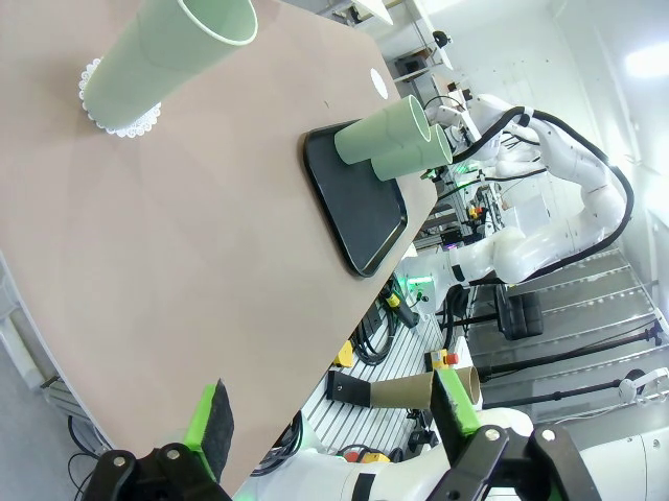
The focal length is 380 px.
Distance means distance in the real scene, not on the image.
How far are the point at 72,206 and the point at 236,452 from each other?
27.7cm

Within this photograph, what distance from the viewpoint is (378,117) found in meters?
0.602

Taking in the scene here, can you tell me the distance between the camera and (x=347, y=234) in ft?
2.069

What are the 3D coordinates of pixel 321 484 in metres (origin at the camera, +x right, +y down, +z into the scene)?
(-0.018, 0.325, 0.467)

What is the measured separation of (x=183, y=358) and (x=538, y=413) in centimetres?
361.8

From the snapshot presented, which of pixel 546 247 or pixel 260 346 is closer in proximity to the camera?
pixel 260 346

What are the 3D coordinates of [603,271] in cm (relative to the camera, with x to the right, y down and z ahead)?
(334.7, 22.1, 389.5)

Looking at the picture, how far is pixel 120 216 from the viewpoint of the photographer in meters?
0.296

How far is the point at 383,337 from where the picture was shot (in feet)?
3.174

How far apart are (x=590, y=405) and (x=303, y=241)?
136.44 inches

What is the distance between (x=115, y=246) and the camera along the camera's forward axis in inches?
11.29

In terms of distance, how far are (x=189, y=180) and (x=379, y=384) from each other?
25.77 inches

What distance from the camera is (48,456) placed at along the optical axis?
76.3 cm

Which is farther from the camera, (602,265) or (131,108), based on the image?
(602,265)

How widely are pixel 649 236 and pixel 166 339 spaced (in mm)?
4599

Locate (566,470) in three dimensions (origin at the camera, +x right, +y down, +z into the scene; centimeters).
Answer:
(6.2, 5.8, 7.6)

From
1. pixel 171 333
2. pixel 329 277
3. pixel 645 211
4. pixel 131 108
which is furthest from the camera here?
pixel 645 211

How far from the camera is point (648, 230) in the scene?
3.152 m

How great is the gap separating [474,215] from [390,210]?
2.002 meters

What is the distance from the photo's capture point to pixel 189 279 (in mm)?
348

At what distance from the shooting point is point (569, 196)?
13.615 feet

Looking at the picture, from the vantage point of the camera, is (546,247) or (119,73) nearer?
(119,73)

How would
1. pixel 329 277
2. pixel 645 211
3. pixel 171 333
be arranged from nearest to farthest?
pixel 171 333 < pixel 329 277 < pixel 645 211
